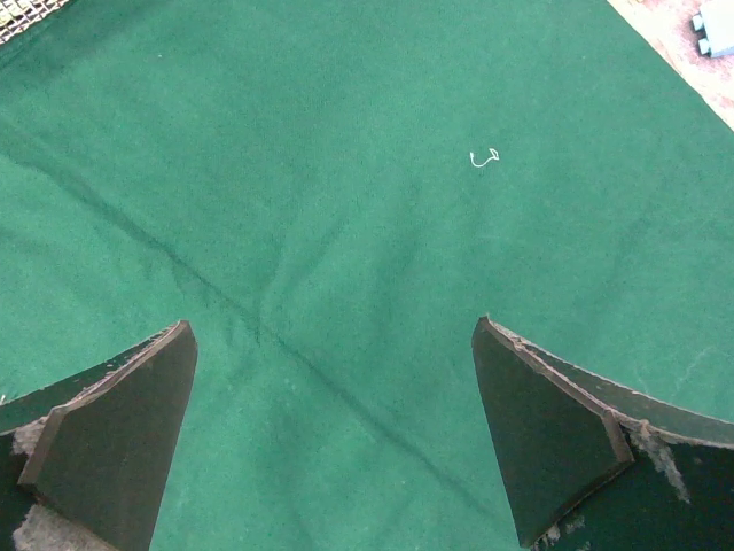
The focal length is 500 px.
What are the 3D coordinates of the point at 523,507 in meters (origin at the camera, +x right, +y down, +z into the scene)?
(0.035, 0.052, 0.112)

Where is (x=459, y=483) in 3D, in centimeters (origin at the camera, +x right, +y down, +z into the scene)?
(5.0, 11.5, 27.5)

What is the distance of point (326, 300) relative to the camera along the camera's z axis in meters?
0.26

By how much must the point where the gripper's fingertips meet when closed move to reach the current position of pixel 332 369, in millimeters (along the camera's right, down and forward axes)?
(-8, 32, 112)

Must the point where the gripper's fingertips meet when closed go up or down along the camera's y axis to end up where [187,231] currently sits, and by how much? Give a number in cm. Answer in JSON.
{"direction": "up", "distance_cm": 4.0}

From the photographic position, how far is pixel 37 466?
6.9 cm

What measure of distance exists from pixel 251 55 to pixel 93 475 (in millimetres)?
234

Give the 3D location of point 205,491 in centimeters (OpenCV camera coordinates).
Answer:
(-8.0, 10.7, 24.1)

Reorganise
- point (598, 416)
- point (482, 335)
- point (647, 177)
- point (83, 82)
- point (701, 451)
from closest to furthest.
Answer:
point (701, 451) < point (598, 416) < point (482, 335) < point (83, 82) < point (647, 177)

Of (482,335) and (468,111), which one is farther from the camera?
(468,111)

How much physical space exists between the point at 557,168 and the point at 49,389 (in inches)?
11.42

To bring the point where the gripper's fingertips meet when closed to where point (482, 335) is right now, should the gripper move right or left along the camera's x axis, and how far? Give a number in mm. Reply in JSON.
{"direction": "right", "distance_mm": 43}

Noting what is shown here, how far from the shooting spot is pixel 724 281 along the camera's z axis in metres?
0.33

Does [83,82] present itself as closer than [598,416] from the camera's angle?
No

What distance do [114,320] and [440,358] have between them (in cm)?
17.1

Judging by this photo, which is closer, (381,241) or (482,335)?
(482,335)

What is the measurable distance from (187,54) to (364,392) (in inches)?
7.87

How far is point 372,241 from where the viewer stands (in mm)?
272

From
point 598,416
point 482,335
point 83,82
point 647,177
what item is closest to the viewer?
point 598,416

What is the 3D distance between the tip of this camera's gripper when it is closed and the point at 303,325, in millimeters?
112

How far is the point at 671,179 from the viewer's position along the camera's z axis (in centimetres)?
32.7

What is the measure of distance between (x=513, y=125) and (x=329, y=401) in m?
0.19

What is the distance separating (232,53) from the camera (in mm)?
259

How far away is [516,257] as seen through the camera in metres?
0.29

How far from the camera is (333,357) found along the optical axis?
0.26 metres

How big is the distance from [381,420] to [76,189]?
0.20 metres

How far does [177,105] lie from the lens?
9.82 inches
